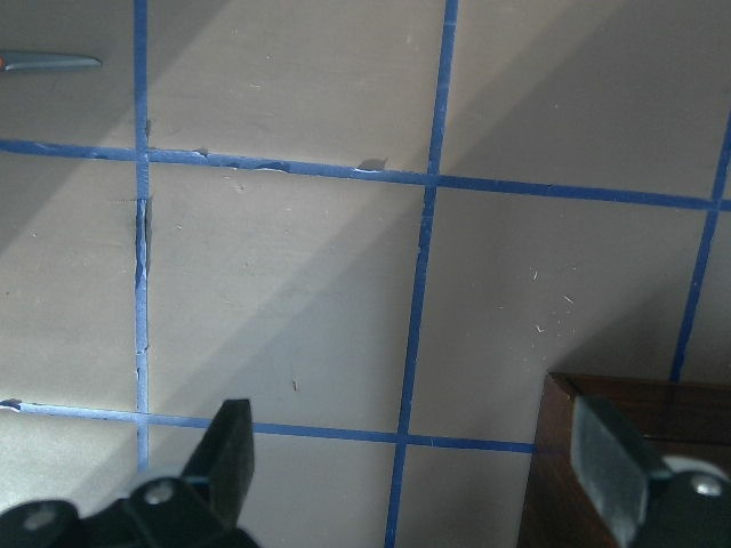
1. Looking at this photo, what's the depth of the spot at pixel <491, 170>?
Roughly 43.9cm.
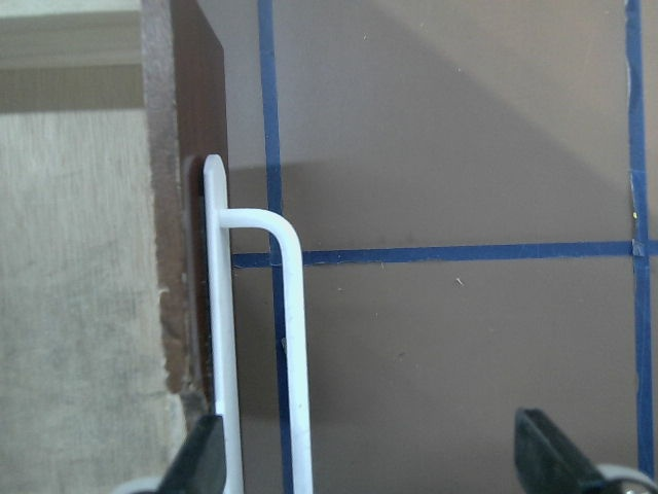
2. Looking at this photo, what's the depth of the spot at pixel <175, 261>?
Roughly 15.1cm.
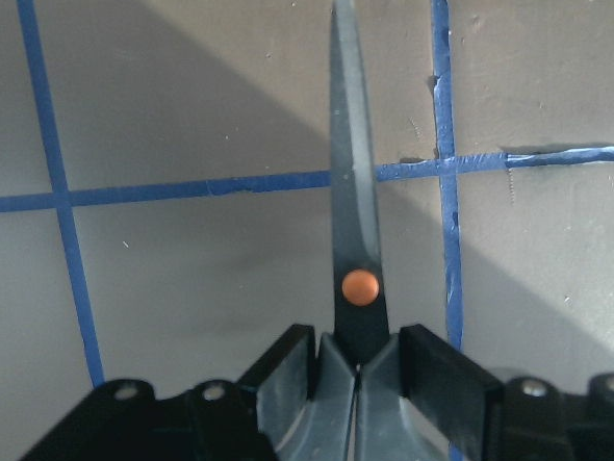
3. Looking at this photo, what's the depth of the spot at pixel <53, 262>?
Roughly 31.5cm.
